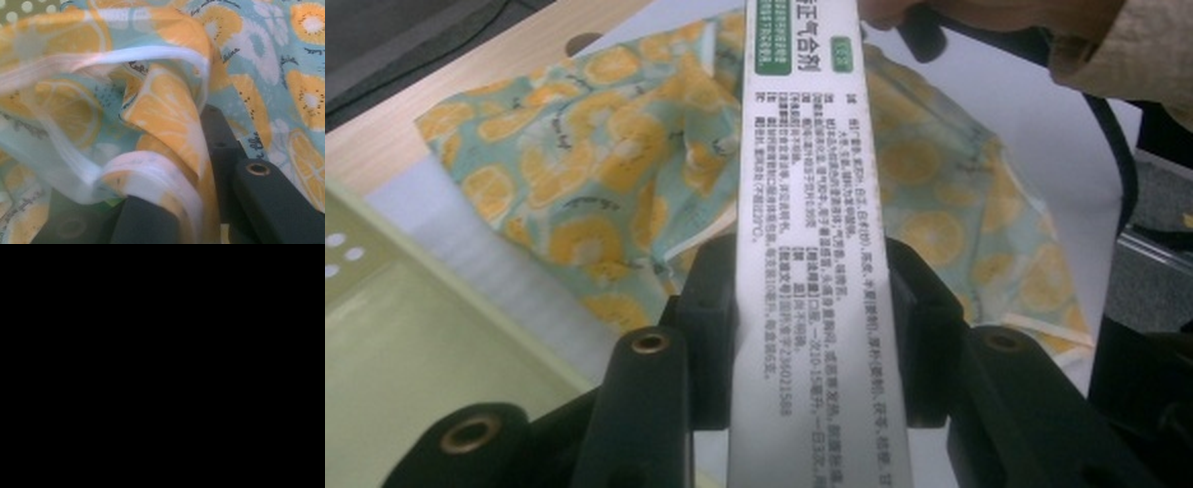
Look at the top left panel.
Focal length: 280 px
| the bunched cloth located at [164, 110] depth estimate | 8.3 cm |
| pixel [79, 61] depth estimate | 10.2 cm |
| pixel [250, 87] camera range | 17.7 cm |
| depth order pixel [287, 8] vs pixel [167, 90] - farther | pixel [287, 8] |
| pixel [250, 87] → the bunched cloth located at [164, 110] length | 11.0 cm |
